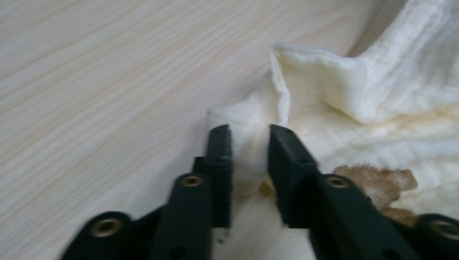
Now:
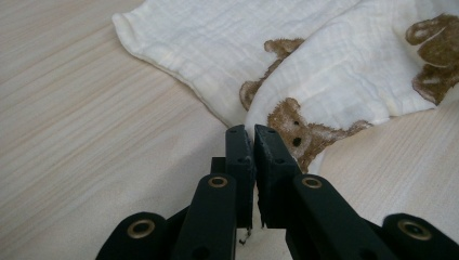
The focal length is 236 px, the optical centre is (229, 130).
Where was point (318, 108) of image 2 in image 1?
hidden
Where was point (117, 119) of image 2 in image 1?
[53, 175]
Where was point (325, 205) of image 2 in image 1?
on the gripper
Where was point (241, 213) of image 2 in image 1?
on the gripper
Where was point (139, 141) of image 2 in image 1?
[80, 202]
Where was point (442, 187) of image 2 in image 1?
hidden
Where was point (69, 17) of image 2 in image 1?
out of view
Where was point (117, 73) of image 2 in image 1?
[56, 114]
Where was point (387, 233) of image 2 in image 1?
on the gripper
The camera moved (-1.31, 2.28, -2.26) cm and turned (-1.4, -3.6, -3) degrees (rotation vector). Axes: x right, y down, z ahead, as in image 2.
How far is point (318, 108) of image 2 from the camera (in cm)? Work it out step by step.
Same point in image 1: hidden, so can't triangulate
Estimated depth ≈ 13.5 cm
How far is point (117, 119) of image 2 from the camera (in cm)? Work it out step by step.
Same point in image 1: (53, 175)
Lens distortion: small
Without the rotation = (53, 175) rotated by (1.4, 3.6, 3) degrees = (74, 159)
Parallax in x = 74 - 117 = -43 px
Pixels from centre = 74 - 229 = -155 px
Depth = (focal length × move right - pixels from centre × move ahead) / parallax = (236 × (-1.31) - (-155) × (-2.26)) / (-43) = (-309.16 - 350.3) / (-43) = -659.46 / (-43) = 15.3 cm
